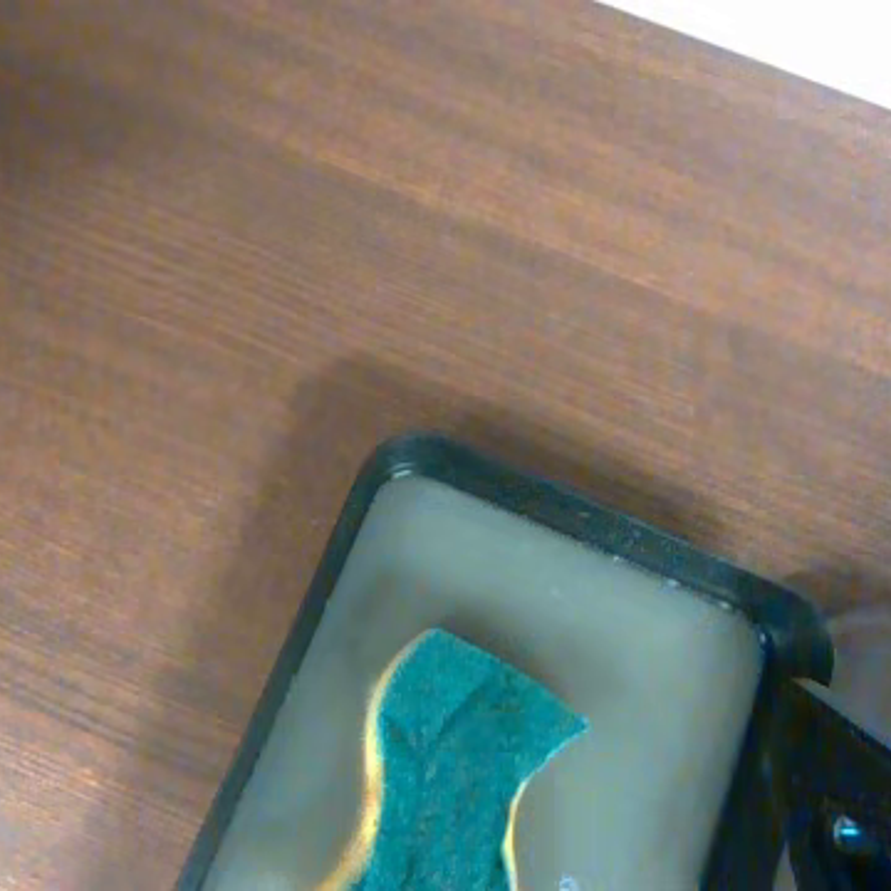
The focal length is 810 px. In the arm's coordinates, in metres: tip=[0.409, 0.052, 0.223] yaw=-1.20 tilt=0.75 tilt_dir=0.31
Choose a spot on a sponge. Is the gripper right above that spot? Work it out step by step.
Sponge: pixel (466, 726)
Where the gripper would land: (340, 699)
Offset right in the image ~ 0.045 m
Offset up in the image ~ -0.009 m
Image right, in the arm's axes = (cos(yaw), sin(yaw)) = (cos(-1.20), sin(-1.20)) = (0.362, -0.932)
Image up, in the arm's axes = (-sin(yaw), cos(yaw)) = (0.932, 0.362)
Move = offset right * image right + offset up * image up = 0.045 * (0.362, -0.932) + (-0.009) * (0.932, 0.362) = (0.008, -0.045) m
Goal = tip + move = (0.409, 0.052) + (0.008, -0.045) = (0.417, 0.007) m
Length of the move = sqrt(0.008**2 + (-0.045)**2) = 0.046 m
Lined up (within 0.02 m)? 0.046 >= 0.02, so no
